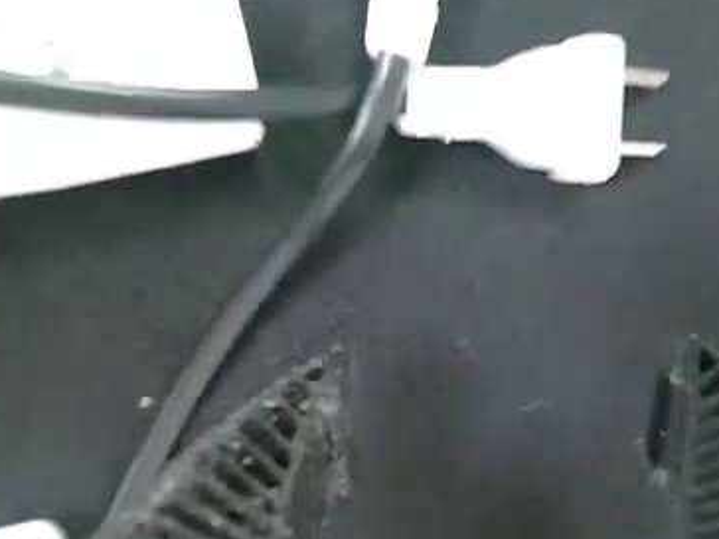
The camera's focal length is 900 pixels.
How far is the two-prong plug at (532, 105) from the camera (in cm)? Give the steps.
Actual size ≈ 2.0 cm
Edge pixels: (532, 50), (532, 168)
Size in pixels = 168 - 50 = 118 px
Distance = focal length * actual size / size in pixels = 900 * 2.0 / 118 = 15.3 cm
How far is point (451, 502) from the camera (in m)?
0.16
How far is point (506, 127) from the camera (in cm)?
14.5
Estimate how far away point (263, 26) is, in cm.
14.4
